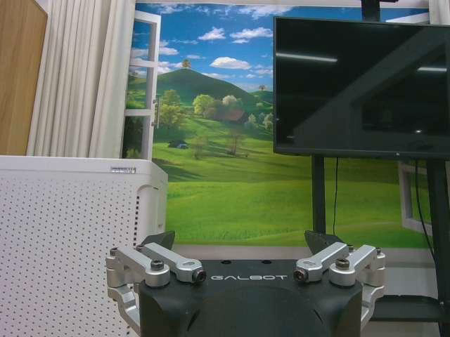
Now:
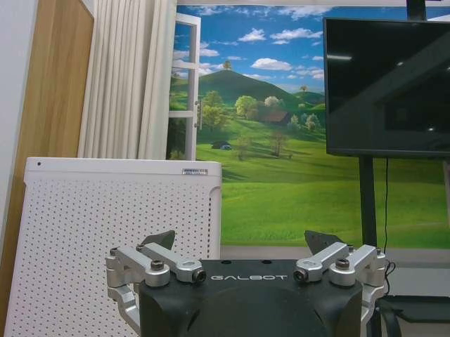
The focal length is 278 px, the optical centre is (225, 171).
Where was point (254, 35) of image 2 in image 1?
[214, 34]
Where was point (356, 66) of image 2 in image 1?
[307, 64]
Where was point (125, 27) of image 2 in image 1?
[80, 24]
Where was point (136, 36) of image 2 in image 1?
[90, 33]
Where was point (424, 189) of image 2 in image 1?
[378, 188]
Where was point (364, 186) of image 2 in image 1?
[315, 185]
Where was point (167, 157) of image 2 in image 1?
[122, 156]
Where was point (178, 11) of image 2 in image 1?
[137, 9]
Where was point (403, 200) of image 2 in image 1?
[358, 200]
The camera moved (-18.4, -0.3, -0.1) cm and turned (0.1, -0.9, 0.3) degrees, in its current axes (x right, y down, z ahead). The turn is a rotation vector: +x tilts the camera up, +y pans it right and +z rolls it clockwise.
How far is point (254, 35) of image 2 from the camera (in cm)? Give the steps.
In image 1: (214, 34)
Lens distortion: small
Without the rotation = (214, 34) rotated by (-0.1, 0.9, -0.3) degrees = (218, 35)
Disparity in x = 218 - 254 = -36 px
Pixels from centre = 218 - 225 = -7 px
Depth = (focal length × move right - pixels from centre × move ahead) / disparity = (278 × (-18.4) - (-7) × (-0.1)) / (-36) = (-5115.2 - 0.7) / (-36) = -5115.9 / (-36) = 142.1 cm
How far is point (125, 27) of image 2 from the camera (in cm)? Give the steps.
In image 1: (80, 24)
Lens distortion: small
Without the rotation = (80, 24) rotated by (-0.1, 0.9, -0.3) degrees = (85, 27)
Disparity in x = 85 - 125 = -40 px
Pixels from centre = 85 - 225 = -140 px
Depth = (focal length × move right - pixels from centre × move ahead) / disparity = (278 × (-18.4) - (-140) × (-0.1)) / (-40) = (-5115.2 - 14) / (-40) = -5129.2 / (-40) = 128.2 cm
